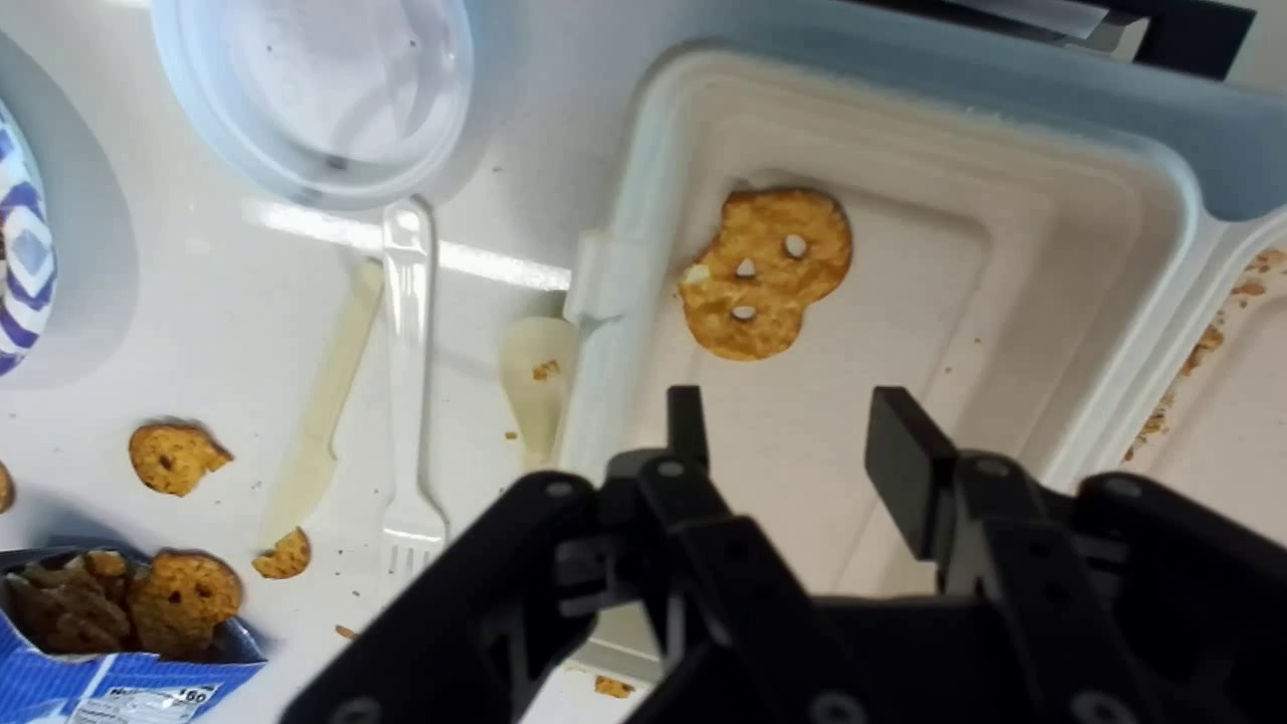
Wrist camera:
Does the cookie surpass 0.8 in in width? yes
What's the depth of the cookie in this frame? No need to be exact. 9 in
